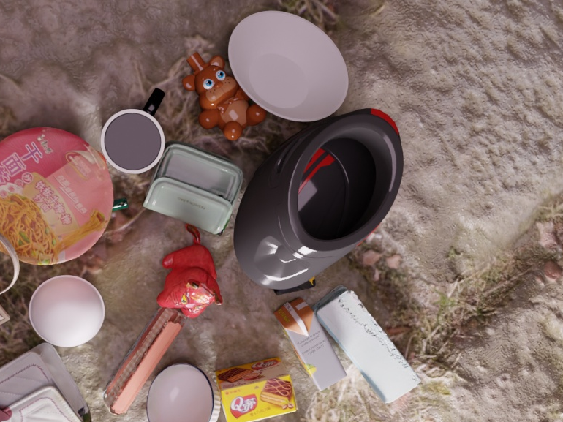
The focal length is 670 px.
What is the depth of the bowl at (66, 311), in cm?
97.2
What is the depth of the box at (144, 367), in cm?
100.9
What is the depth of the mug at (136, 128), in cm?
89.8
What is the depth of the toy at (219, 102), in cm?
91.9
